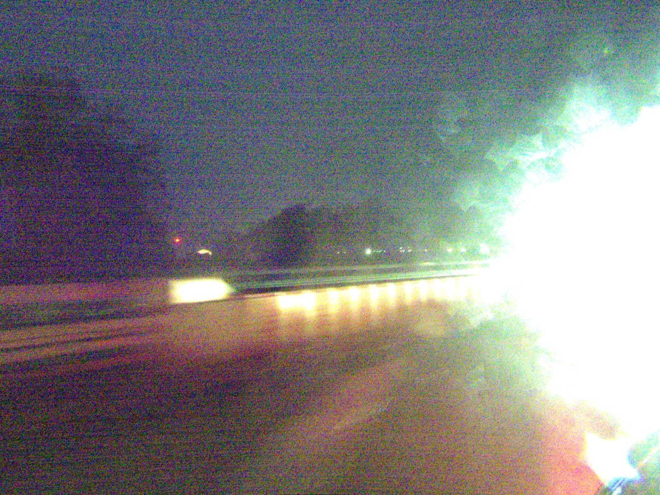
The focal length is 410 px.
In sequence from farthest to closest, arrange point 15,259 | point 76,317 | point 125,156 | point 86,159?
point 125,156 > point 86,159 > point 15,259 > point 76,317

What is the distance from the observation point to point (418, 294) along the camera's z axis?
8144 millimetres

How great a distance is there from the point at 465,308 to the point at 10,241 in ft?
78.7

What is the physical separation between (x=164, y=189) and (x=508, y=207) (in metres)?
45.3

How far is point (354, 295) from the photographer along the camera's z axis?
275 inches

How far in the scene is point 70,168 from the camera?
3107cm

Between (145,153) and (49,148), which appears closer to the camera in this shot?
(49,148)

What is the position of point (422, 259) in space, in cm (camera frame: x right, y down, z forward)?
(446, 54, 1987)

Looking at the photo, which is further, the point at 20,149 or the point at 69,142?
the point at 69,142

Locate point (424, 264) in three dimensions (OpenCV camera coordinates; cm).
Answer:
(475, 82, 2076)

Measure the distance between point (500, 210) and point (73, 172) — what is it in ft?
103

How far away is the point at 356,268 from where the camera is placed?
18.6 m

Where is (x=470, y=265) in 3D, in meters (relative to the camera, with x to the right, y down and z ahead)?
(7.70, 0.93, 22.67)

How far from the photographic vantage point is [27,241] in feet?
70.6

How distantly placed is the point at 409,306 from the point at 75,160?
98.3 feet

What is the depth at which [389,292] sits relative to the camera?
7613 millimetres

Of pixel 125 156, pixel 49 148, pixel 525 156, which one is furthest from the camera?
pixel 125 156

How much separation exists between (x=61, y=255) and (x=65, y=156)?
6.95 metres

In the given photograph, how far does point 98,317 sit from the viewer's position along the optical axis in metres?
6.34

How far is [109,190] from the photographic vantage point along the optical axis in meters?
40.2

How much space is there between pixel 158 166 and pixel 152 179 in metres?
2.15

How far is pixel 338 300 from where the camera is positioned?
6687 millimetres

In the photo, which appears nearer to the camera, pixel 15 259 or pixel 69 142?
pixel 15 259
